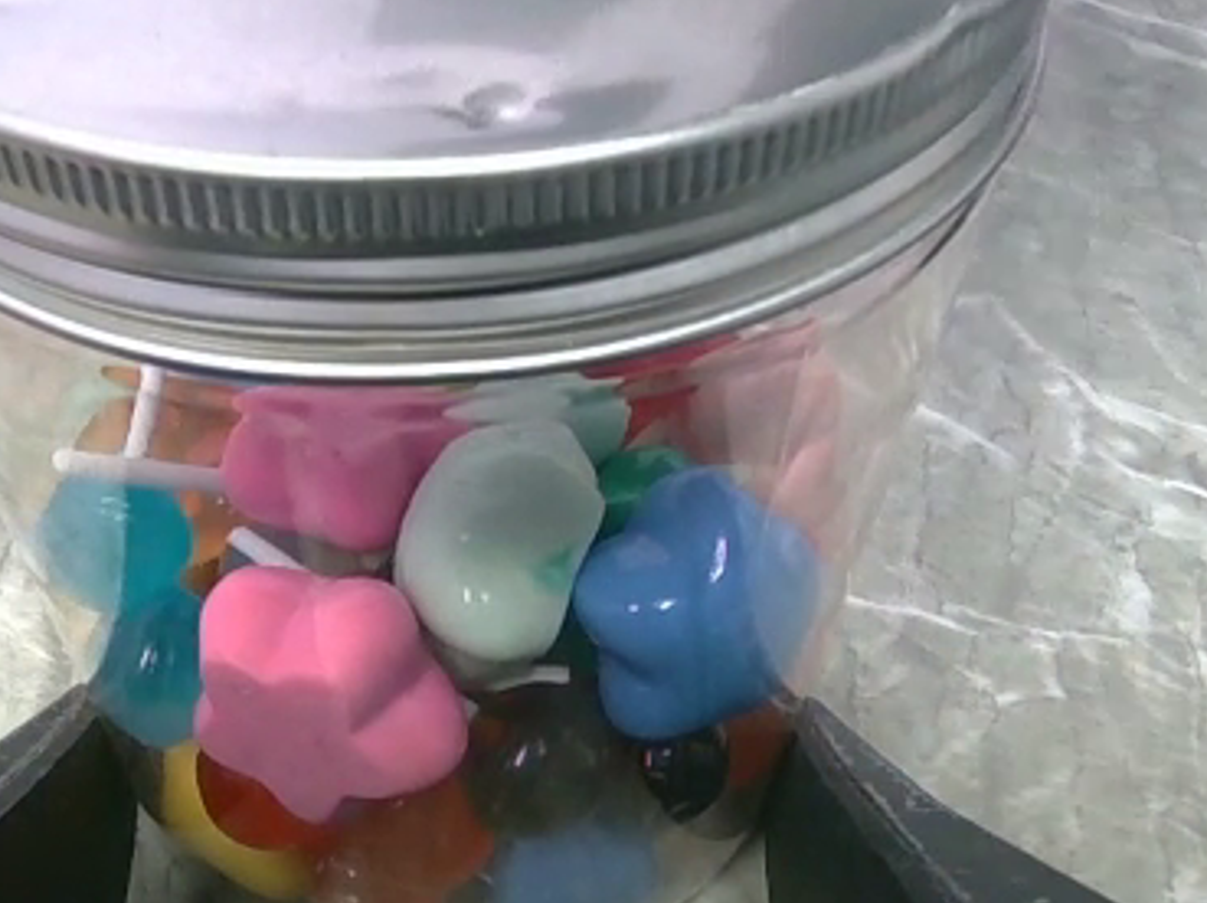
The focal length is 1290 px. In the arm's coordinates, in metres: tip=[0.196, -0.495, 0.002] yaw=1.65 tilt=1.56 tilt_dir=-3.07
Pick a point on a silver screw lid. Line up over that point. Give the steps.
Silver screw lid: pixel (210, 70)
Going straight down, the gripper lands at: (464, 730)
Gap right in the picture ≈ -0.009 m
Gap up in the picture ≈ -0.023 m (measured in the arm's xy plane; from this camera angle, the point appears above the landing spot)
Picture right, in the arm's axes = (cos(yaw), sin(yaw)) = (cos(1.65), sin(1.65)) = (-0.079, 0.997)
Picture up, in the arm's axes = (-sin(yaw), cos(yaw)) = (-0.997, -0.079)
Move = gap right · picture right + gap up · picture up = -0.009 · (-0.079, 0.997) + (-0.023) · (-0.997, -0.079) = (0.024, -0.007) m
Target = tip + move = (0.196, -0.495) + (0.024, -0.007) = (0.220, -0.502) m
Length of the move = √(0.024² + (-0.007)²) = 0.025 m
Lined up before the move (within 0.02 m)? 0.025 ≥ 0.02, so no
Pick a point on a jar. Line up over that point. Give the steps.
Jar: pixel (423, 207)
Going straight down, the gripper lands at: (464, 730)
Gap right in the picture ≈ 0.002 m
Gap up in the picture ≈ -0.030 m (measured in the arm's xy plane; from this camera angle, the point appears above the landing spot)
Picture right, in the arm's axes = (cos(yaw), sin(yaw)) = (cos(1.65), sin(1.65)) = (-0.079, 0.997)
Picture up, in the arm's axes = (-sin(yaw), cos(yaw)) = (-0.997, -0.079)
Move = gap right · picture right + gap up · picture up = 0.002 · (-0.079, 0.997) + (-0.030) · (-0.997, -0.079) = (0.030, 0.004) m
Target = tip + move = (0.196, -0.495) + (0.030, 0.004) = (0.226, -0.491) m
Length of the move = √(0.030² + 0.004²) = 0.030 m
Lined up before the move (within 0.02 m)? 0.030 ≥ 0.02, so no
